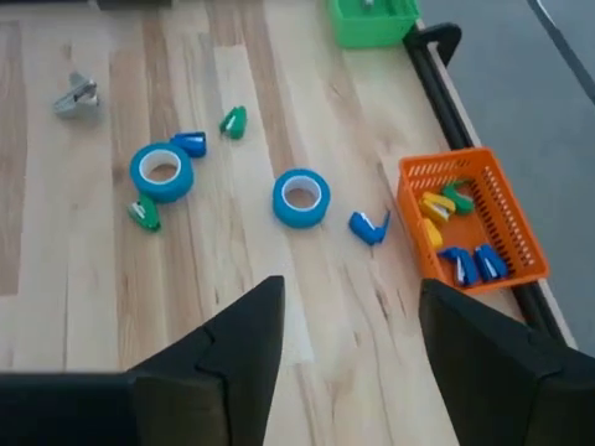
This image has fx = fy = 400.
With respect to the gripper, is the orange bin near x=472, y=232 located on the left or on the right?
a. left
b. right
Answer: b
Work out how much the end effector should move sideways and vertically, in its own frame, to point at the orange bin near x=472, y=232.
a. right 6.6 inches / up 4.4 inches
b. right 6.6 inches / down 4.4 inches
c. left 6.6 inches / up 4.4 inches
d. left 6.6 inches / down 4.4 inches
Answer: b
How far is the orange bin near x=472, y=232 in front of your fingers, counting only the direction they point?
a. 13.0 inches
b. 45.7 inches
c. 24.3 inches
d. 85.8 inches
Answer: a
